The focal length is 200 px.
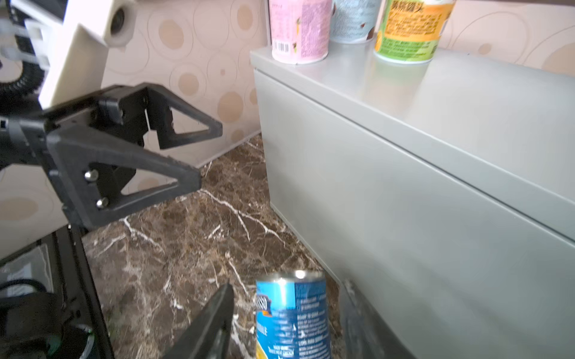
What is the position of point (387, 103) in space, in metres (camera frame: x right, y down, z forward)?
(0.091, -0.062, 0.182)

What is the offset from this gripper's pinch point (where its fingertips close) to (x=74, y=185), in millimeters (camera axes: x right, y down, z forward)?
(-129, -46, 28)

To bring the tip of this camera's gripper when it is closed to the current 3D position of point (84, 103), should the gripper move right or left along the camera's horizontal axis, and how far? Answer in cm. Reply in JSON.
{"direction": "left", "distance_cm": 15.6}

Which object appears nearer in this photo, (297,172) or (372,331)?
(372,331)

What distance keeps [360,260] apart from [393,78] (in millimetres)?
234

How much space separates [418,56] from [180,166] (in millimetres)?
283

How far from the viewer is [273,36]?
253 millimetres

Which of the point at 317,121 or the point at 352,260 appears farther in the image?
the point at 352,260

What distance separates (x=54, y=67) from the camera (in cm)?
13.1

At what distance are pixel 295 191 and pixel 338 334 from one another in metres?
0.247

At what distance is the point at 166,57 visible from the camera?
50.5 centimetres

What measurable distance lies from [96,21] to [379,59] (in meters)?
0.276

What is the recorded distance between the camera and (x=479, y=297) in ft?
0.579

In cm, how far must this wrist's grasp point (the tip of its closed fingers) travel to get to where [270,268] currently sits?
36.8

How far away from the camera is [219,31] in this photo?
562 mm

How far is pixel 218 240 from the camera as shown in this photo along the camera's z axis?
0.480 meters

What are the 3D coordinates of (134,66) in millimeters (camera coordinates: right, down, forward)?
(-357, -242, 470)

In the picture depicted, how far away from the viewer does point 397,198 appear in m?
0.200

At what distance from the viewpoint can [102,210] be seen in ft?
0.453

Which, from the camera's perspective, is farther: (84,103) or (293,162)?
(293,162)

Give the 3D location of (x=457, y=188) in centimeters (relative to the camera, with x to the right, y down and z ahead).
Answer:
(12.9, 0.8, 15.2)

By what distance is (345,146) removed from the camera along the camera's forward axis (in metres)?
0.226

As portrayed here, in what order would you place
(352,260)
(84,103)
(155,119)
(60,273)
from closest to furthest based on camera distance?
1. (84,103)
2. (155,119)
3. (352,260)
4. (60,273)

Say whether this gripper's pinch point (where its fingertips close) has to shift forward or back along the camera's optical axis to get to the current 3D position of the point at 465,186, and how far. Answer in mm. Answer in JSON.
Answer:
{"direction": "forward", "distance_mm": 53}

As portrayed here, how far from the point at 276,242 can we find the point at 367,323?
0.421 m

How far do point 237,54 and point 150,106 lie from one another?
50.7cm

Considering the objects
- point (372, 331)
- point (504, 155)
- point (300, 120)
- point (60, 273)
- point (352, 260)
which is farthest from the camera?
point (60, 273)
